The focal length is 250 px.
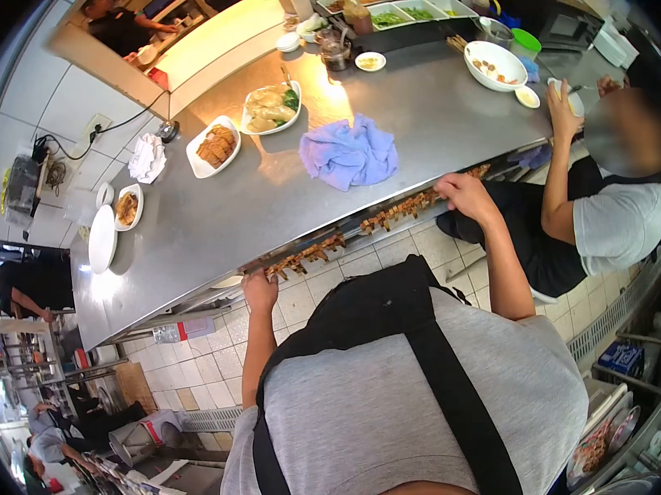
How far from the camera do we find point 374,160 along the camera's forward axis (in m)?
0.473

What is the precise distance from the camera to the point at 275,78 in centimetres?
58.8

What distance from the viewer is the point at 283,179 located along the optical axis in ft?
1.772

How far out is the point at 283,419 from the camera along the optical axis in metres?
0.195

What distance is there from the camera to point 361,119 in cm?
49.7

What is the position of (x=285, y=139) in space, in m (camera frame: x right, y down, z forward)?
(-0.104, -0.254, 0.550)

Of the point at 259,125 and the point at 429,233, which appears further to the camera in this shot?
the point at 429,233

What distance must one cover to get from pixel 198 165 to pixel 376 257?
3.134 feet

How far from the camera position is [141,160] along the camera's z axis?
582mm

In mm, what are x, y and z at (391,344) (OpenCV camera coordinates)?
(57, 90, 219)

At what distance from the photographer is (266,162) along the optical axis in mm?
557

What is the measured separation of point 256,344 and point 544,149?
0.986m

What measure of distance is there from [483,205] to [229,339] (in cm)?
157.2

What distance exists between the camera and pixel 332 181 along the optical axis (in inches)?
19.52

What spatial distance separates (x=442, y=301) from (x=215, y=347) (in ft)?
5.323

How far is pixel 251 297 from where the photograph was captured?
54.3 cm

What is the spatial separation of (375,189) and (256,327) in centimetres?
36.6

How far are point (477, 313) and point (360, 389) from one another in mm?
134

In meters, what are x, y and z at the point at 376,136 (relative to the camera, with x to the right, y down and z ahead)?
(0.093, -0.228, 0.477)
